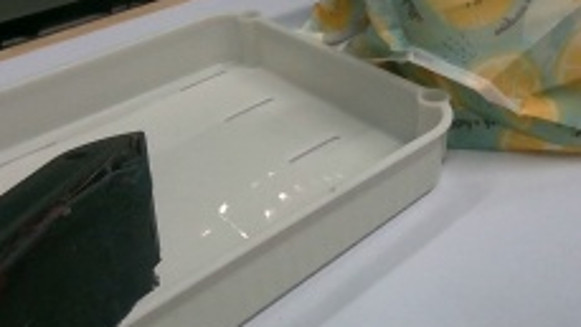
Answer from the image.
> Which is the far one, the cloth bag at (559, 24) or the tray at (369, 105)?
The tray
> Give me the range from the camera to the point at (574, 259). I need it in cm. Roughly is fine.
~22 cm
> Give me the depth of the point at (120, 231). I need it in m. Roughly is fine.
~0.08 m
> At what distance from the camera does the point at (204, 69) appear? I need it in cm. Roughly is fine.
~39 cm
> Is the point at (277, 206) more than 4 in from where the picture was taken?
Yes
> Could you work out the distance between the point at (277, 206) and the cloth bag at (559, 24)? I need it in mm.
~164 mm
